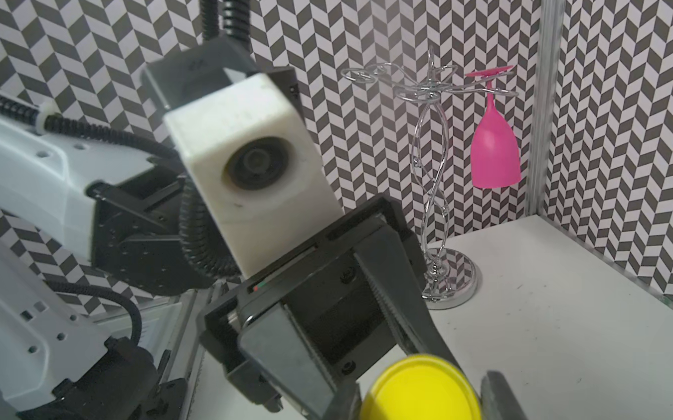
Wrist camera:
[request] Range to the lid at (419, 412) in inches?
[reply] The distance between the camera and the lid at (419, 412) comes out to 3.1 inches.
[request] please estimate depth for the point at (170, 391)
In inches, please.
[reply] From the lens, the point at (170, 391) is about 19.3 inches away.
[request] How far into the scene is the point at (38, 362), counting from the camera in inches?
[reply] Looking through the camera, the point at (38, 362) is about 13.3 inches away.
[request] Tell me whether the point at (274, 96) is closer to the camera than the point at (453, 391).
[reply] no
